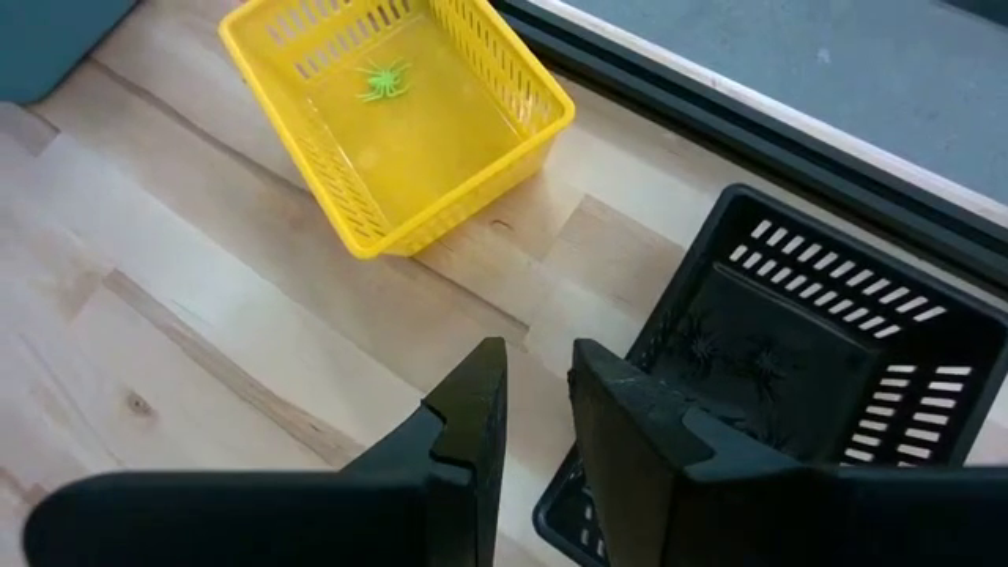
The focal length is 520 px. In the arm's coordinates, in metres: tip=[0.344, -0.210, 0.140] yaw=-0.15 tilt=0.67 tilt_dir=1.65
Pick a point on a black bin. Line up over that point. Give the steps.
Black bin: pixel (788, 363)
Going straight down, the gripper lands at: (576, 404)
Gap right in the picture: about 0.097 m
Gap up in the picture: about 0.017 m
Picture right, in the arm's axes = (cos(yaw), sin(yaw)) = (cos(-0.15), sin(-0.15)) = (0.989, -0.149)
Picture up, in the arm's axes = (-sin(yaw), cos(yaw)) = (0.149, 0.989)
Move = gap right * picture right + gap up * picture up = 0.097 * (0.989, -0.149) + 0.017 * (0.149, 0.989) = (0.098, 0.002) m
Target = tip + move = (0.344, -0.210) + (0.098, 0.002) = (0.442, -0.208) m
Distance to move = sqrt(0.098^2 + 0.002^2) = 0.098 m
Lined up before the move (within 0.02 m)? 0.098 >= 0.02, so no
